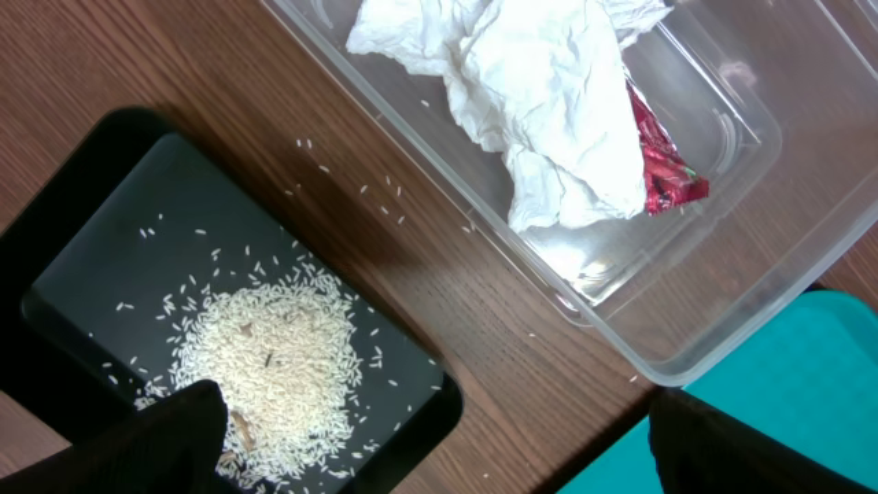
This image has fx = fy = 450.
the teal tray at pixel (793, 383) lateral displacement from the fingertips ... right: 260 mm
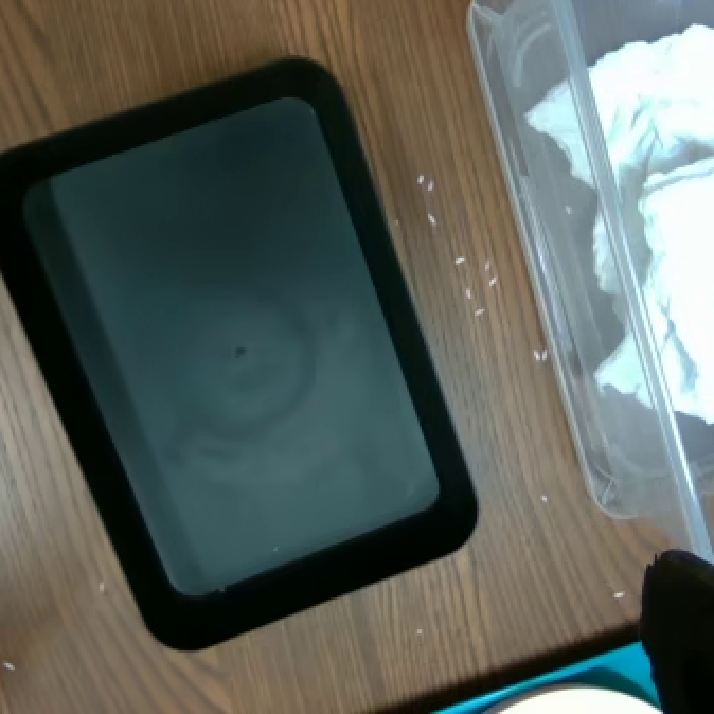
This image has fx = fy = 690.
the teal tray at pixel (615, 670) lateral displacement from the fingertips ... right: 187 mm
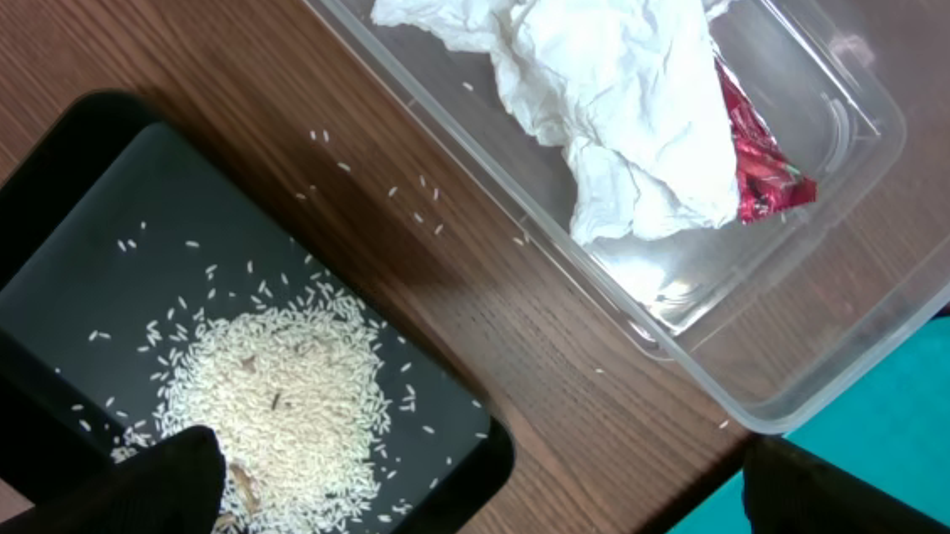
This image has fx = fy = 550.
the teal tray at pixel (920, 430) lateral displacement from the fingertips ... right: 261 mm
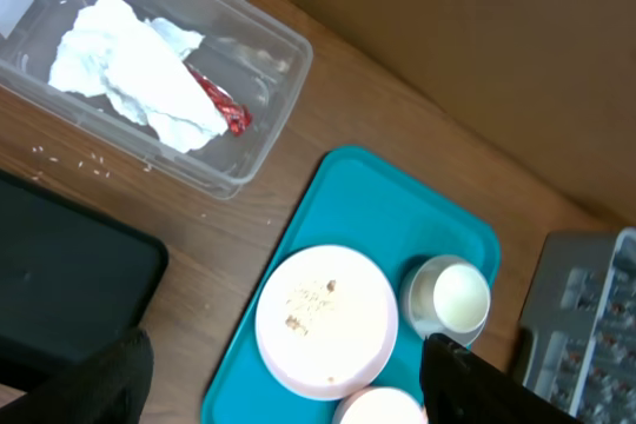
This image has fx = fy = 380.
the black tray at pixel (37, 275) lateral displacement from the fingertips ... left: 278 mm
